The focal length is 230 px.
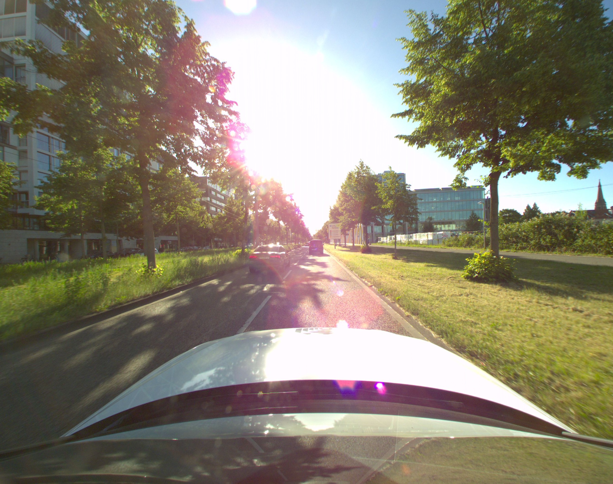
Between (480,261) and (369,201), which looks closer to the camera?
(480,261)

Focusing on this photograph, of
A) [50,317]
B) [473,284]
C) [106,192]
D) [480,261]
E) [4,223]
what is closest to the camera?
[50,317]

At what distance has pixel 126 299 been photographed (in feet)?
18.0

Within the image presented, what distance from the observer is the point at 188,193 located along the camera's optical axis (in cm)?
2712

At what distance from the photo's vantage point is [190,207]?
28999 mm

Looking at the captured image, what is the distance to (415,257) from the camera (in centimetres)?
1769

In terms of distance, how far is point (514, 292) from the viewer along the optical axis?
19.9 feet

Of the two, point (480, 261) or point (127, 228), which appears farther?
point (127, 228)

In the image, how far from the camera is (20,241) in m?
32.6

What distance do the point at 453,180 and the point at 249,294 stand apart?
932cm

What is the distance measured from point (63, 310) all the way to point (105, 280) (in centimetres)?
148

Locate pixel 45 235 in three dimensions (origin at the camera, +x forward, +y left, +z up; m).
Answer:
(35.67, 41.24, 0.70)

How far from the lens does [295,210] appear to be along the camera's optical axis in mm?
46048

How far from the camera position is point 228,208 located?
45.3 m

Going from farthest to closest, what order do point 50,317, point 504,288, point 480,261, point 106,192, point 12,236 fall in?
point 12,236, point 106,192, point 480,261, point 504,288, point 50,317

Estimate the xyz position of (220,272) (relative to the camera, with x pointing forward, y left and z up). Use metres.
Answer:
(10.66, 4.22, -1.44)

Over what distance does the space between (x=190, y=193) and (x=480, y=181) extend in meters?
28.3

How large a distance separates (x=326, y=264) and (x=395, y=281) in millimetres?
7582

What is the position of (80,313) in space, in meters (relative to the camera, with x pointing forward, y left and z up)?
(4.43, 4.45, -1.40)

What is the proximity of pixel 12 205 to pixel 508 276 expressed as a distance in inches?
1468

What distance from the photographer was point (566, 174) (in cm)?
701

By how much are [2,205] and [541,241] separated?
4392 centimetres

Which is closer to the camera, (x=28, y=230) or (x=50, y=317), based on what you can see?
(x=50, y=317)
